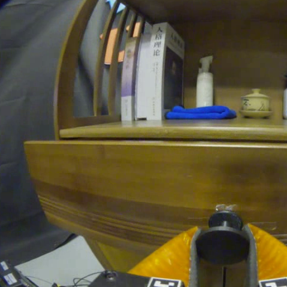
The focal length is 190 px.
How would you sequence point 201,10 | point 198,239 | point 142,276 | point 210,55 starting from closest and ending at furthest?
point 142,276, point 198,239, point 201,10, point 210,55

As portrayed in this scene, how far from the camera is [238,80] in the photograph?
546 millimetres

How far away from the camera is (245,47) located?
0.511m

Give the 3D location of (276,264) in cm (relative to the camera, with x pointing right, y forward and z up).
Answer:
(5.9, 6.2, -7.4)

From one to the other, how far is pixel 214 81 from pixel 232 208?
567mm

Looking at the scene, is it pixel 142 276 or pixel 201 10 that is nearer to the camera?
pixel 142 276

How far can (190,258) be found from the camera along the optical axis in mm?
91

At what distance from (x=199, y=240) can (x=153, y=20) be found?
2.141ft

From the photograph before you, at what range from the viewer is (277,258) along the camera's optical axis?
67 millimetres

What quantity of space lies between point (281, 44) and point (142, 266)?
73.0cm

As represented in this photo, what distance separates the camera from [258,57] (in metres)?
0.497

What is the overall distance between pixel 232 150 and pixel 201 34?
656 mm

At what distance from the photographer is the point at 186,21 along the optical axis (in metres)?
0.513

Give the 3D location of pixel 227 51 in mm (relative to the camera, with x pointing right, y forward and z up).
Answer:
(251, 551, 373)

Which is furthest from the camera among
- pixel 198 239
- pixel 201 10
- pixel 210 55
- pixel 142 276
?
pixel 210 55

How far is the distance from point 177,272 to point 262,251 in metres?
0.052

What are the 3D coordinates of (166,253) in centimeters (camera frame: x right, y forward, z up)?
(0.7, 10.1, -7.6)

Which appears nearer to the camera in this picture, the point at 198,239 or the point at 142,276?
the point at 142,276

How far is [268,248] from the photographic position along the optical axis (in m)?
0.079

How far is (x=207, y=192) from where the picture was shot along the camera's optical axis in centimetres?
14.0

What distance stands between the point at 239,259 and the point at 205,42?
716 mm

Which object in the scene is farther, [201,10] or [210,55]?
[210,55]

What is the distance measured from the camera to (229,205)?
0.134 meters
